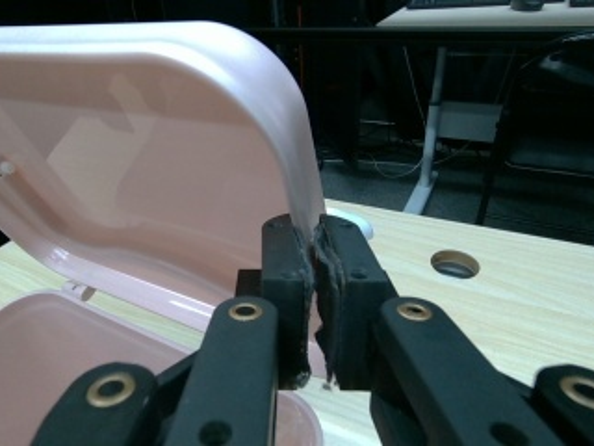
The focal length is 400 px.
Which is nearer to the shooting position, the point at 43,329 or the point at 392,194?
the point at 43,329

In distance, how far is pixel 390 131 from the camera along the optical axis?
7.155 feet

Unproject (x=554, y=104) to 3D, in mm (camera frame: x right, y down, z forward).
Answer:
(666, -306, 1083)

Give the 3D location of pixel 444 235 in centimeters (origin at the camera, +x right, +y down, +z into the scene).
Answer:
(17.6, 1.4, 49.5)

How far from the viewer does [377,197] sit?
1.783 metres

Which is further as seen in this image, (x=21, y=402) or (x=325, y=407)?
(x=325, y=407)

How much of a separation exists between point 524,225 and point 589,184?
50.0 cm

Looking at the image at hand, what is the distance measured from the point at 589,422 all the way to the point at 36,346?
0.305m

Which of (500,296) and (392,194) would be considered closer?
(500,296)

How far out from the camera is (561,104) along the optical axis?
3.537 ft

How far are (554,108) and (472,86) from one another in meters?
0.542

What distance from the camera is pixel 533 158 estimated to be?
1.124 metres

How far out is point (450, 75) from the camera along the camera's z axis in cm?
157.7

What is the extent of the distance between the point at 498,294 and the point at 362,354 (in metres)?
0.383

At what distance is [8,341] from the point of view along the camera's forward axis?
24.5 centimetres

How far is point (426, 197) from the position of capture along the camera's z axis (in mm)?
1715

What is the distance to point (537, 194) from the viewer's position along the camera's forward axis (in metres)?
1.732
